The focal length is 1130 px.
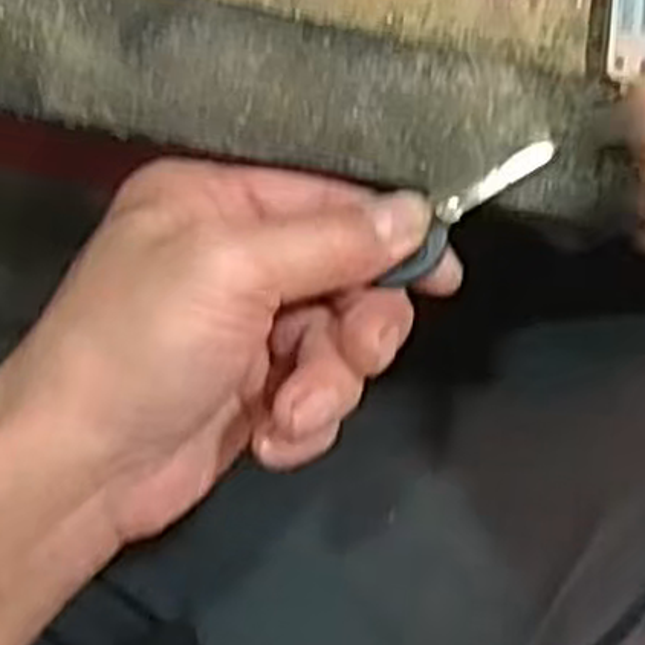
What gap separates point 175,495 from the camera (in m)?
0.300

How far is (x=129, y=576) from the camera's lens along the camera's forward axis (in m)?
0.380

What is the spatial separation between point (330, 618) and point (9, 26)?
0.716 ft

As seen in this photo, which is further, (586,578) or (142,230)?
(586,578)

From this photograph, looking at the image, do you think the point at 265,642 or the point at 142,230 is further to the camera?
the point at 265,642

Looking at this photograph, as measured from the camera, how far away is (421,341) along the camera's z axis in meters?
0.423

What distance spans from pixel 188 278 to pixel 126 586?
5.86 inches

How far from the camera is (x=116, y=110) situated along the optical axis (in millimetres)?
299

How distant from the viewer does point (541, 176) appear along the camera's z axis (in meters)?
0.326

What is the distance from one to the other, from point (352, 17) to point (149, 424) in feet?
0.427

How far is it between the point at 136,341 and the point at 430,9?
0.134 meters

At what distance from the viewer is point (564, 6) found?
333 millimetres

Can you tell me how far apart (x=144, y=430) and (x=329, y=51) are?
0.117 m

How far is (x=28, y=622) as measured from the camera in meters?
0.296

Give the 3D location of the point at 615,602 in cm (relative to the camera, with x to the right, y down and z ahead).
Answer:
(9.7, 9.3, 40.1)

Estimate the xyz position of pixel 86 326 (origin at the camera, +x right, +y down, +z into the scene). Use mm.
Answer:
(-57, 1, 273)

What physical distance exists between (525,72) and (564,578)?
0.550 feet

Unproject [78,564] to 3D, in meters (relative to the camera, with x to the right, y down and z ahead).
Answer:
(-0.062, 0.061, 0.293)

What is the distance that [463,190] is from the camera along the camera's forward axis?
12.62 inches

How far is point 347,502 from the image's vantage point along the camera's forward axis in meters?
0.397
